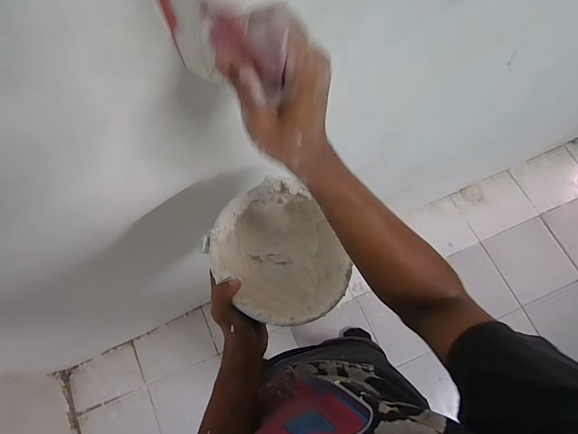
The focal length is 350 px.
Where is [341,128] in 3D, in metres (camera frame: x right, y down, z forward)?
(0.239, -0.414, 1.685)

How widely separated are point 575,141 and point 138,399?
201.7cm

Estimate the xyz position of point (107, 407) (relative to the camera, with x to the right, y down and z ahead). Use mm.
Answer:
(-659, 688, 1184)

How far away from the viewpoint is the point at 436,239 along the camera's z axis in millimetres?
1516

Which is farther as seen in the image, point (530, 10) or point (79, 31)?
point (530, 10)

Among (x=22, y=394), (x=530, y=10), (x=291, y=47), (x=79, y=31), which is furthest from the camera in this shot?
(x=530, y=10)

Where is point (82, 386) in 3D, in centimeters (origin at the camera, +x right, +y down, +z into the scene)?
(-75.9, 62.1, 119.8)

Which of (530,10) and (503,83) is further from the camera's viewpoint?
(503,83)

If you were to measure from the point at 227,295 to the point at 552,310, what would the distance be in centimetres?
157.2

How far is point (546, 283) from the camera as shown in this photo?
147.3cm

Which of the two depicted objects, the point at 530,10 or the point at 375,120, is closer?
the point at 530,10

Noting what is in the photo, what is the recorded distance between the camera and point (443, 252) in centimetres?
150.4

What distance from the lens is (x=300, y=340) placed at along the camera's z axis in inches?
52.24

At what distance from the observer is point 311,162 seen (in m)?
0.299

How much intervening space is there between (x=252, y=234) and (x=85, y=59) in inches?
16.36

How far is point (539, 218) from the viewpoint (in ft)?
4.935

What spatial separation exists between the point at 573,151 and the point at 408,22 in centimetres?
87.2

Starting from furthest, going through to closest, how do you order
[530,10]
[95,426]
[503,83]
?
[503,83] → [530,10] → [95,426]

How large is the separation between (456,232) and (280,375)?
1261mm

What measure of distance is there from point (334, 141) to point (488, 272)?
85.7cm

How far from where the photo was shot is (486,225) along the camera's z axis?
1.505 metres

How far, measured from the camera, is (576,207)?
4.969ft

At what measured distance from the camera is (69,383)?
1179mm
